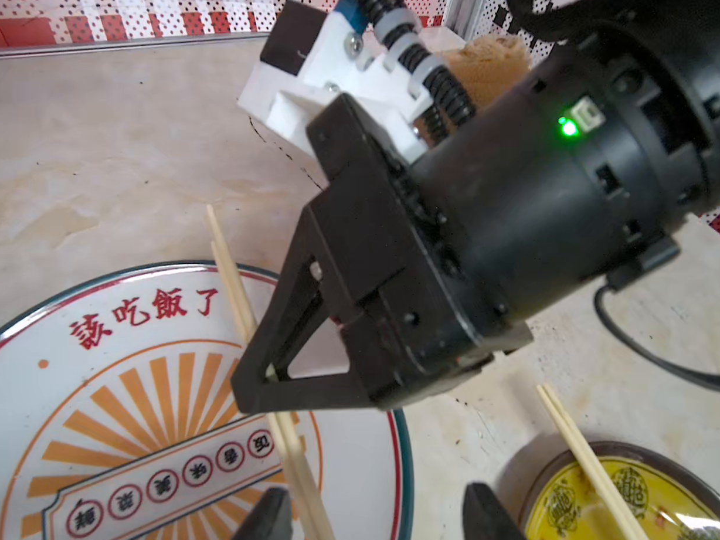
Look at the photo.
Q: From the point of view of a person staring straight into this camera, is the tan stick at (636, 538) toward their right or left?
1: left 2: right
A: 1
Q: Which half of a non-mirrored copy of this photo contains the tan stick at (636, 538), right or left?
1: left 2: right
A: 2
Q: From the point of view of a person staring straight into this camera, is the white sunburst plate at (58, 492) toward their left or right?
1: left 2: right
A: 2
